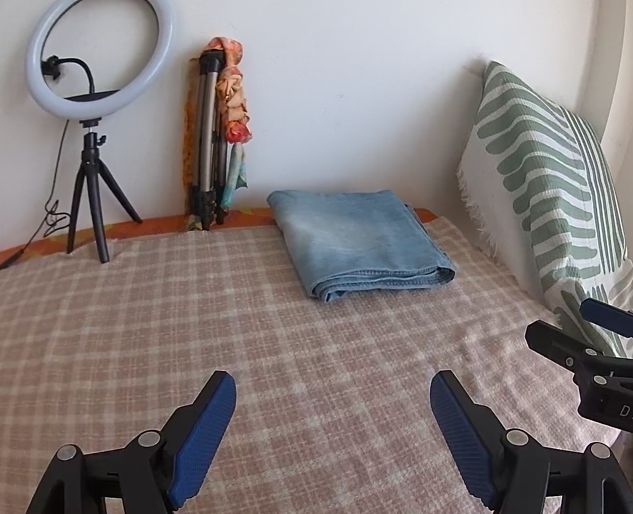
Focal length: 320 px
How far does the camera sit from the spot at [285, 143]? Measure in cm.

55.3 centimetres

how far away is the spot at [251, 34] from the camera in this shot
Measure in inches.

16.6 inches

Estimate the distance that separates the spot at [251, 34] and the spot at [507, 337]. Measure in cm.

61.3 centimetres

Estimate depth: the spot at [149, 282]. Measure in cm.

38.3 centimetres

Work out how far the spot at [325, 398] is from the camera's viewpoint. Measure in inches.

10.8 inches

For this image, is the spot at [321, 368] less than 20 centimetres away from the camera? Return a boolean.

false

